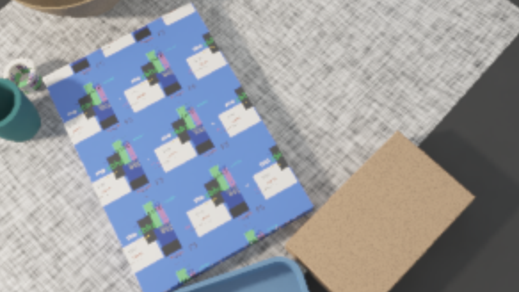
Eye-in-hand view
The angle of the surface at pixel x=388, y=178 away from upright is 90°.
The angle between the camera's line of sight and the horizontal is 72°.
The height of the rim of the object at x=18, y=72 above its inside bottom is 0.8 inches.
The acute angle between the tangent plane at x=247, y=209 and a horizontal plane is 0°.
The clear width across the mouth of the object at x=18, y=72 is 0.9 inches.
